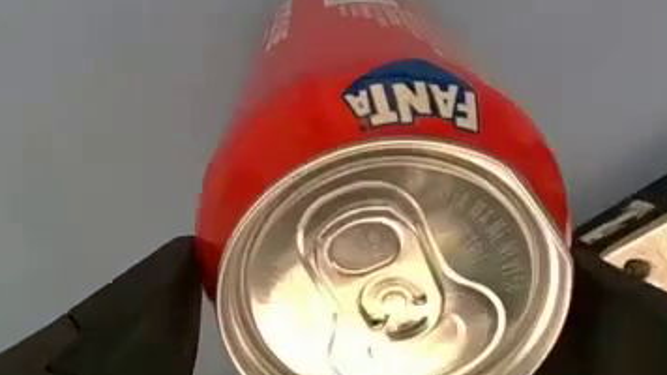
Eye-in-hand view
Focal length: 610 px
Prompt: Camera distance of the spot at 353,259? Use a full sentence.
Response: The depth of the spot at 353,259 is 8.0 cm.

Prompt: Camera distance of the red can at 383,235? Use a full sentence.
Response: The depth of the red can at 383,235 is 7.9 cm.

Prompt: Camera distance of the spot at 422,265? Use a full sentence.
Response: The depth of the spot at 422,265 is 8.0 cm.

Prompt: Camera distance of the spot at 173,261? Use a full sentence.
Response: The depth of the spot at 173,261 is 9.2 cm.

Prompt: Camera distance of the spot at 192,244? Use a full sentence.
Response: The depth of the spot at 192,244 is 10.0 cm.

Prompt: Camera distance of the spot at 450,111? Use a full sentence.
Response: The depth of the spot at 450,111 is 7.9 cm.

